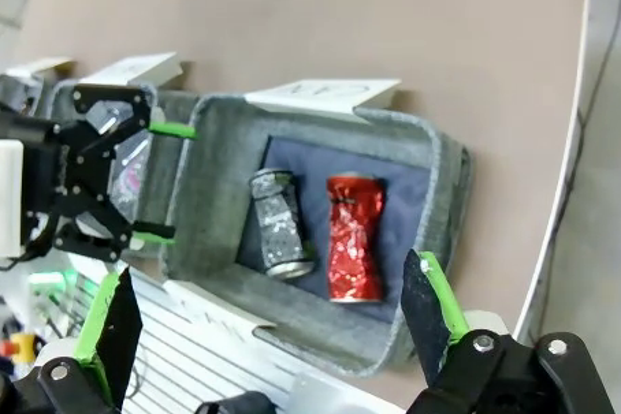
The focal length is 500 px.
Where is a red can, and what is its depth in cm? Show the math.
Position in the image: (356, 196)
Opposite edges: (355, 174), (355, 301)
Size in pixels = 301 - 174 = 127 px
Actual size ~ 12.4 cm
Depth = focal length * actual size / size in pixels = 500 * 12.4 / 127 = 48.8 cm
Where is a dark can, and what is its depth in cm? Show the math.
Position in the image: (274, 196)
Opposite edges: (266, 168), (292, 277)
Size in pixels = sqrt((292 - 266)**2 + (277 - 168)**2) = 112 px
Actual size ~ 12.3 cm
Depth = focal length * actual size / size in pixels = 500 * 12.3 / 112 = 54.9 cm
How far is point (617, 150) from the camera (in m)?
0.972
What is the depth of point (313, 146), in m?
0.559
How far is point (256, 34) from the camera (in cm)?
65.3
